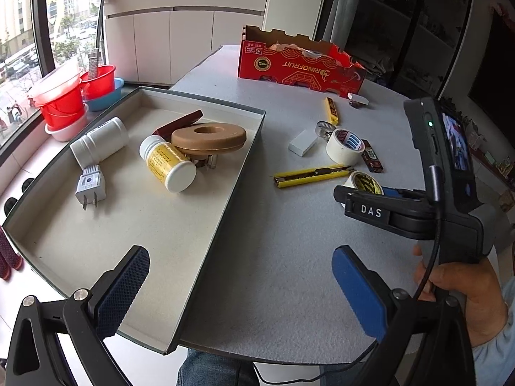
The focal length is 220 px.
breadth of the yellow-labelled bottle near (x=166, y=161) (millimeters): 32
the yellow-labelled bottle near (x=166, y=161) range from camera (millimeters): 191
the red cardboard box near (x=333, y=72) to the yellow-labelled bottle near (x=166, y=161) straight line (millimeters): 414
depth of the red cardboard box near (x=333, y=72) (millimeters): 403
